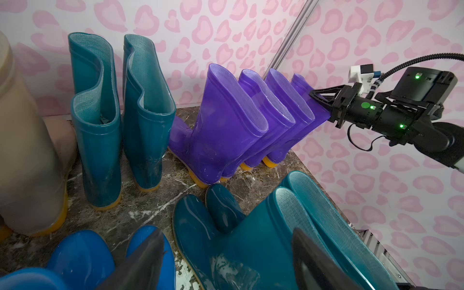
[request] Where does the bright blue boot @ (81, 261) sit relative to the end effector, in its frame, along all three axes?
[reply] 232 millimetres to the left, 184 millimetres down and 89 millimetres forward.
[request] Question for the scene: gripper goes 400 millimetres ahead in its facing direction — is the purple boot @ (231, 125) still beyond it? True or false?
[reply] False.
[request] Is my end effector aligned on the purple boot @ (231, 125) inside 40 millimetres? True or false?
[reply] True.
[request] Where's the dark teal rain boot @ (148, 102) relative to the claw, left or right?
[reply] Left.
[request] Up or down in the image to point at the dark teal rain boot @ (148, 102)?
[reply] Up.
